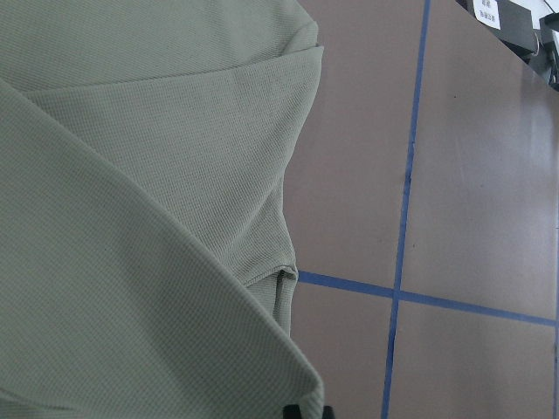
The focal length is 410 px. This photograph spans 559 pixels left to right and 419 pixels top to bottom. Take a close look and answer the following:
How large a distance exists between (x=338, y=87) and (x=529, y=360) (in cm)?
49.9

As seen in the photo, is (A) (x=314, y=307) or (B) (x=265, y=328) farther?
(A) (x=314, y=307)

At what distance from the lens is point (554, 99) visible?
2.341 feet

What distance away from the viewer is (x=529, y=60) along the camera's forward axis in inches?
29.92

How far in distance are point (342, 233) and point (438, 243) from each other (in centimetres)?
15.6

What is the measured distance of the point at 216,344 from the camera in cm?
17.9

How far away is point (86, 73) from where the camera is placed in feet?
0.90

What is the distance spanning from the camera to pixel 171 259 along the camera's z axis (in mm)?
192

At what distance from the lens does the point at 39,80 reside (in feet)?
0.85

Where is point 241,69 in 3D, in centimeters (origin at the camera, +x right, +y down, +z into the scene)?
(-3.2, -11.9, 33.9)

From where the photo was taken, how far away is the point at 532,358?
602 millimetres

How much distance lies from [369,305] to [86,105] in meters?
0.31

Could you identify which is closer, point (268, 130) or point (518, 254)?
point (268, 130)

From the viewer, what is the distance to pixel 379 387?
414 millimetres

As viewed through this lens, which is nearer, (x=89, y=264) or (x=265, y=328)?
(x=265, y=328)

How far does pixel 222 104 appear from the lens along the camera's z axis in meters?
0.33

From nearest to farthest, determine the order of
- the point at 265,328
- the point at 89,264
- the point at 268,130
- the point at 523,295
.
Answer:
the point at 265,328
the point at 89,264
the point at 268,130
the point at 523,295

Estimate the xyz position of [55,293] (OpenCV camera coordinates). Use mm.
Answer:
(-110, 40, 199)

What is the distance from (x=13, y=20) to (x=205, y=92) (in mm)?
131

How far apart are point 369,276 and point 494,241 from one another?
253 millimetres

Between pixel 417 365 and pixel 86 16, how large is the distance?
17.74 inches

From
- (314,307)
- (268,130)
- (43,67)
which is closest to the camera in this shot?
(43,67)

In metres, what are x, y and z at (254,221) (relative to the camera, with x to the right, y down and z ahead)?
(-0.021, 0.008, 0.331)
